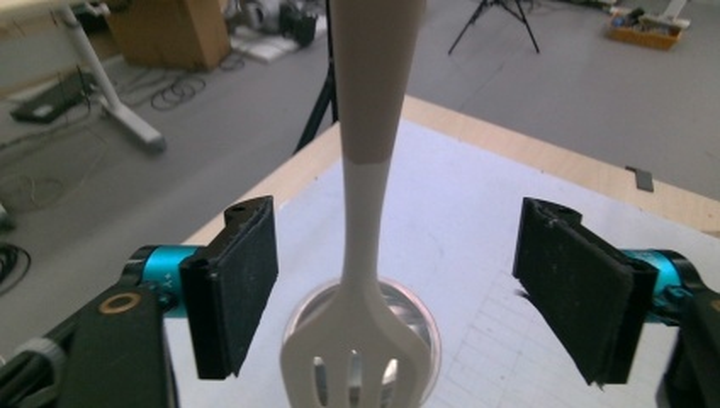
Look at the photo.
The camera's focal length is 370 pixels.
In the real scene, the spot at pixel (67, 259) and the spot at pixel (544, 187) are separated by 55.4 in, point to point.
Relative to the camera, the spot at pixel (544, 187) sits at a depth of 19.8 in.
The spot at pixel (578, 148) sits 65.0 in from the camera.
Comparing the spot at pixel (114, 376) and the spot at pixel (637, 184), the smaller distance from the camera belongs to the spot at pixel (114, 376).
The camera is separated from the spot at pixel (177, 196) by 54.8 in.
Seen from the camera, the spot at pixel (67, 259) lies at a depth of 46.9 in.
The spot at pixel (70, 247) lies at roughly 48.3 in from the camera.
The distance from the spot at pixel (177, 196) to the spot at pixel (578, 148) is 67.3 in.
